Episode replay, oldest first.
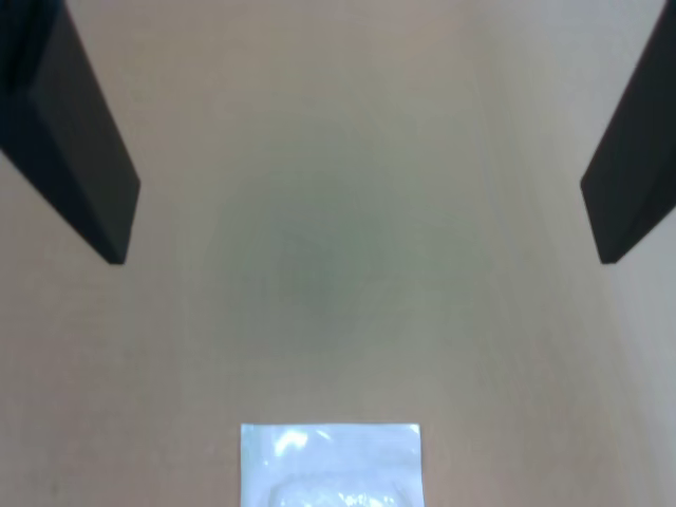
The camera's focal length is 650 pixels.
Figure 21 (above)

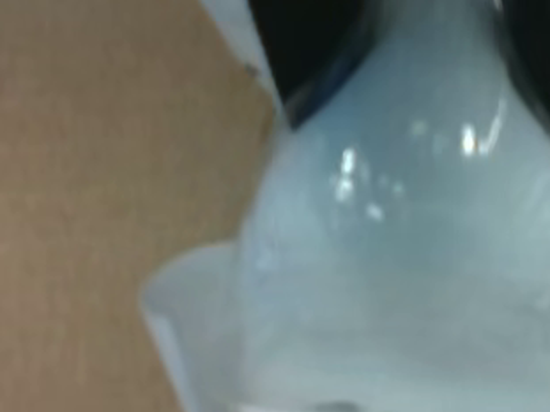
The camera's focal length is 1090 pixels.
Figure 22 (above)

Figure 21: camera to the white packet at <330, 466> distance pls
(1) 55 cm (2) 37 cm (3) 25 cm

(3)

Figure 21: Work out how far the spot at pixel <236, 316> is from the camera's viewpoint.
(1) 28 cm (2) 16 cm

(1)

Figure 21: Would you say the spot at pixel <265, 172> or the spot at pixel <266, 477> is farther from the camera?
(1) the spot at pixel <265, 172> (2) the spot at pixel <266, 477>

(1)

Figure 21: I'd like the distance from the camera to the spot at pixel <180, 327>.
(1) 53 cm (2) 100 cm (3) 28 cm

(3)

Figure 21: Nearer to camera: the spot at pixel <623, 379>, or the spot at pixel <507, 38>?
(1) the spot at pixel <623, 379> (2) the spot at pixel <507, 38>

(1)

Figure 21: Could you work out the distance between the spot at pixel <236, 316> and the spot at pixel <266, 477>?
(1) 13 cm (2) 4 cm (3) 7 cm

(3)

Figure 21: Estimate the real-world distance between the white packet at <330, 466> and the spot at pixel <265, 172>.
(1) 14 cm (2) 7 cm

(1)

